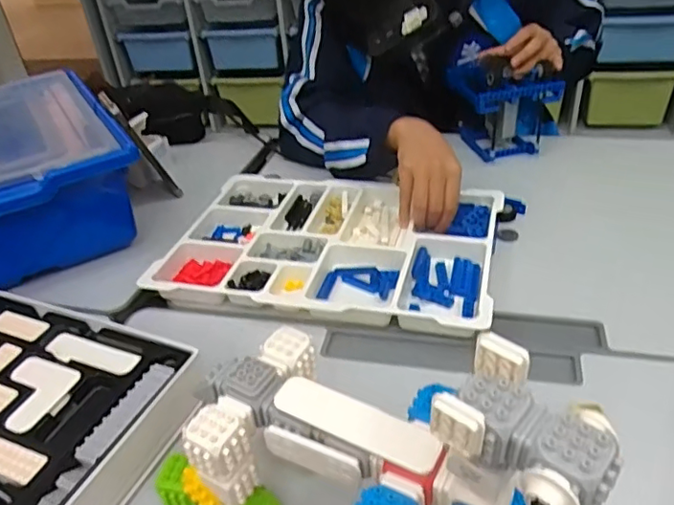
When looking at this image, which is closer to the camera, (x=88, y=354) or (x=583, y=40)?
(x=88, y=354)

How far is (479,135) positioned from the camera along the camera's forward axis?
955mm

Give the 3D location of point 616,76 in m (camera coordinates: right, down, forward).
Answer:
(0.966, -0.611, 2.023)

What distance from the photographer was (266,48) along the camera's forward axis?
7.256 feet

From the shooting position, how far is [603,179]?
837 millimetres

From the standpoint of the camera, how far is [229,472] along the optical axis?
37.6 centimetres

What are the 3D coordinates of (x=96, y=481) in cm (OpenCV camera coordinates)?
(-17.6, 16.8, 42.8)

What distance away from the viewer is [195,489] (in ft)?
1.344

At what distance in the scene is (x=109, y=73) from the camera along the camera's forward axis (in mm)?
2346

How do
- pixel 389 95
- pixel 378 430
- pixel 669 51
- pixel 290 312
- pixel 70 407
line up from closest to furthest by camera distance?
pixel 378 430
pixel 70 407
pixel 290 312
pixel 389 95
pixel 669 51

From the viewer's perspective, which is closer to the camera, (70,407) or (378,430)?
(378,430)

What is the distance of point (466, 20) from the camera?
97.4 centimetres

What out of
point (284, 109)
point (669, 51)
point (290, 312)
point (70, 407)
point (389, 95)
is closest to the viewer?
point (70, 407)

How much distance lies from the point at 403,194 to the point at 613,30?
1606 millimetres

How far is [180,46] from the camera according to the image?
239.6 cm

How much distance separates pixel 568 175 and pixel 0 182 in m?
0.731

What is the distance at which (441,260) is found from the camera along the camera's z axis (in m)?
0.676

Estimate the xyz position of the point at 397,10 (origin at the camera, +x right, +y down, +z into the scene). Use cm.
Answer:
(8.0, -32.0, 77.1)

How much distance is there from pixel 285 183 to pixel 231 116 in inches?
9.60

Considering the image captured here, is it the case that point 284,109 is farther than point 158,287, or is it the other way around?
point 284,109

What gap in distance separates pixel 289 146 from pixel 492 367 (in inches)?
27.84

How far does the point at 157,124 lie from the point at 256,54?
1.371 meters

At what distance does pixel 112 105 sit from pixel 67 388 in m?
0.412
